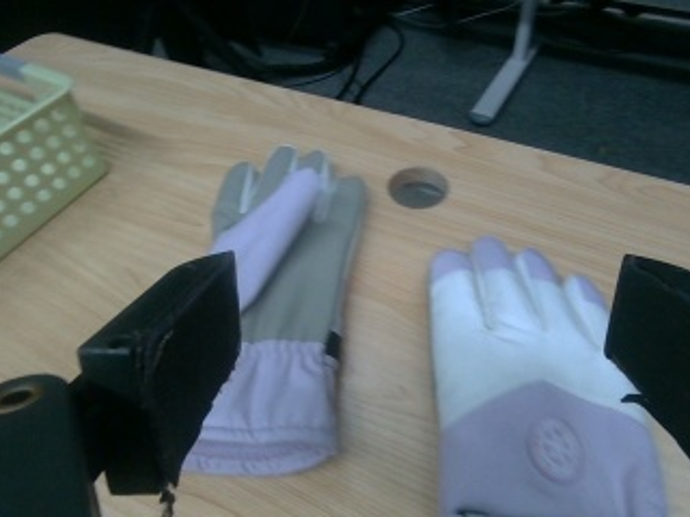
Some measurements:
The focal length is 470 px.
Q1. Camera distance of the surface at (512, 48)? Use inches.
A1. About 66 inches from the camera.

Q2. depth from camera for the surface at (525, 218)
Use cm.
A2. 35 centimetres from the camera.

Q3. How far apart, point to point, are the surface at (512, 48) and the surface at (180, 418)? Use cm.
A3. The distance is about 189 centimetres.

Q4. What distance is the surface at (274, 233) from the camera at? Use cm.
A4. Somewhere near 30 centimetres.

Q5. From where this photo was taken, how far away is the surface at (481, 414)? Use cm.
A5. Approximately 23 centimetres.

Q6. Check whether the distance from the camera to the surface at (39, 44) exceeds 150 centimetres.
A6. No

